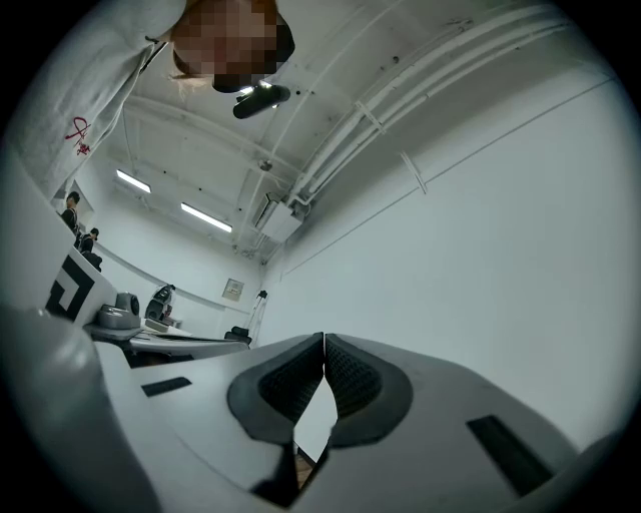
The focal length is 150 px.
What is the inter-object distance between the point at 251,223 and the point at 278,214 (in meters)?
1.16

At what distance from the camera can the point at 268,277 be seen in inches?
137.21

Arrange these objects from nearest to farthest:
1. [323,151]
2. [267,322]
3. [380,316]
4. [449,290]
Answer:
[449,290], [380,316], [323,151], [267,322]

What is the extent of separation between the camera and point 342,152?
1414mm

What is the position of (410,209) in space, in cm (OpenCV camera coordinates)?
(61.6, -34.1, 97.1)

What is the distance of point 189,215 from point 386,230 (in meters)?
4.42

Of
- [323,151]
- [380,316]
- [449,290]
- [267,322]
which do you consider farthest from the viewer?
[267,322]

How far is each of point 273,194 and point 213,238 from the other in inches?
106.27

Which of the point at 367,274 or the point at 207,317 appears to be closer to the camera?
the point at 367,274

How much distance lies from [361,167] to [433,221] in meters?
1.42

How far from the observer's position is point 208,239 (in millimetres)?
3514

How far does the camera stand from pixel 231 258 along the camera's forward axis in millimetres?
3784

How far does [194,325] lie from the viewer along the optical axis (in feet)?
9.03

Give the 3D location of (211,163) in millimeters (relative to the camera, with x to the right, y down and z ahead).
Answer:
(-2072, -1729, 2139)

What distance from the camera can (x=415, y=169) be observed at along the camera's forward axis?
104.2 cm

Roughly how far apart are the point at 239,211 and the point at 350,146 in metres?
2.72

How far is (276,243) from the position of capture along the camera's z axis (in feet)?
11.76

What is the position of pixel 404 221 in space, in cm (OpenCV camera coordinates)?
(56.7, -25.2, 98.3)

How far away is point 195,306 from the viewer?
2.91m

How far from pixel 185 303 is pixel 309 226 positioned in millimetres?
3480

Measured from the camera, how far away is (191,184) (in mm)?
2419
